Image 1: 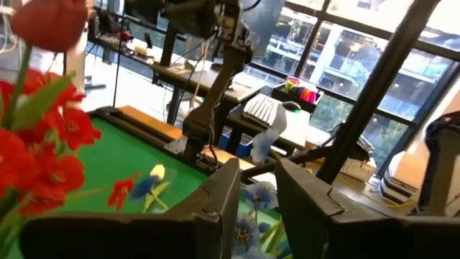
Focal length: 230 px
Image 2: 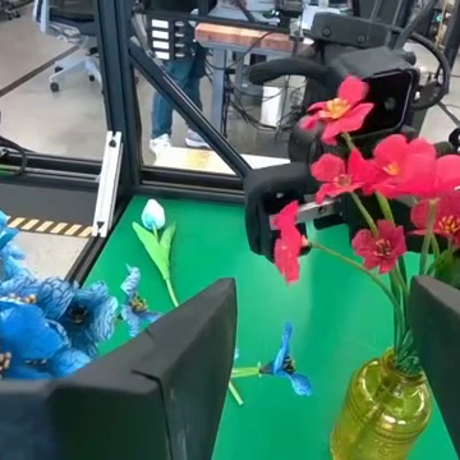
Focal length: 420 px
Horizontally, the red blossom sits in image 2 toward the right.
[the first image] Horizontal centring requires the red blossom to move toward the right.
